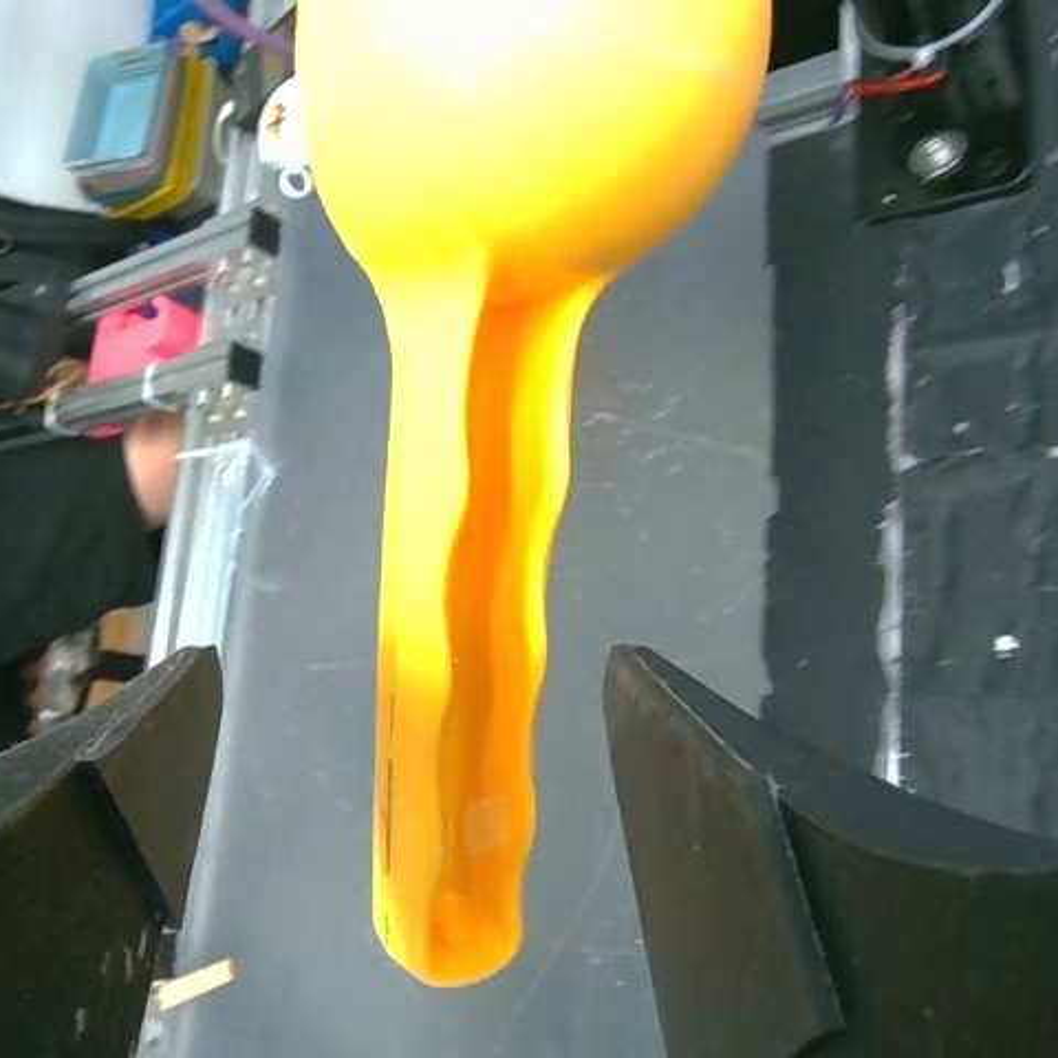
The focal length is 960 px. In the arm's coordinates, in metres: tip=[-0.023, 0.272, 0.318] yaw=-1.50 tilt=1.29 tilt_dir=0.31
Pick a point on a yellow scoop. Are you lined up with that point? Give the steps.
Yellow scoop: at (523, 122)
Where the gripper would land if it went straight down: (412, 661)
Gap right in the picture ≈ 0.047 m
Gap up in the picture ≈ 0.051 m
Picture right, in the arm's axes = (cos(yaw), sin(yaw)) = (cos(-1.50), sin(-1.50)) = (0.071, -0.997)
Picture up, in the arm's axes = (-sin(yaw), cos(yaw)) = (0.997, 0.071)
Move = gap right × picture right + gap up × picture up = 0.047 × (0.071, -0.997) + 0.051 × (0.997, 0.071) = (0.054, -0.043) m
New position = tip + move = (-0.023, 0.272) + (0.054, -0.043) = (0.031, 0.229) m
Length of the move = √(0.054² + (-0.043)²) = 0.069 m
Lined up (within 0.02 m)? 0.069 ≥ 0.02, so no
